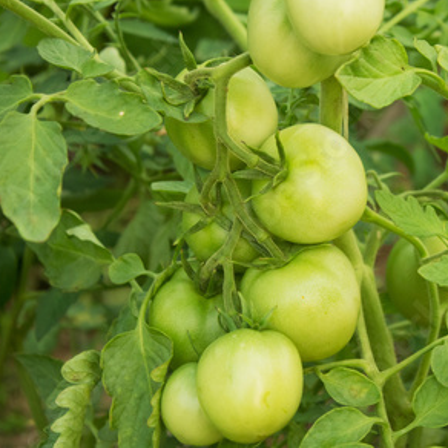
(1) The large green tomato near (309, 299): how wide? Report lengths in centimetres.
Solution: 6.6 centimetres.
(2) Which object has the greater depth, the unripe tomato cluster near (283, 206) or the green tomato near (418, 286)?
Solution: The green tomato.
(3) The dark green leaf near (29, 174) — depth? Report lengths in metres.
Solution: 0.598 metres.
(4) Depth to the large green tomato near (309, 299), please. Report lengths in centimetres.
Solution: 63.6 centimetres.
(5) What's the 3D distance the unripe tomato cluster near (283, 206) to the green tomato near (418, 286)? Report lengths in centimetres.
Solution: 16.9 centimetres.
